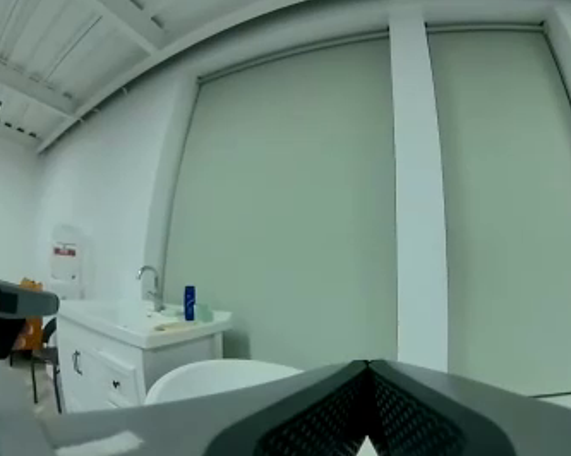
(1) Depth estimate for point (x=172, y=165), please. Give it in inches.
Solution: About 72.5 inches.
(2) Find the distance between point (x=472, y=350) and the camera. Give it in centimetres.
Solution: About 78.7 centimetres.
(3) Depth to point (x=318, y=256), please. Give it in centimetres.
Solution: About 123.9 centimetres.
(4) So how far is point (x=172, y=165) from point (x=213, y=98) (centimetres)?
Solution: About 56.1 centimetres.
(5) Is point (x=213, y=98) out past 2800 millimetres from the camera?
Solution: No.
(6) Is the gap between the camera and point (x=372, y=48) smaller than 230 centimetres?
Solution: Yes.
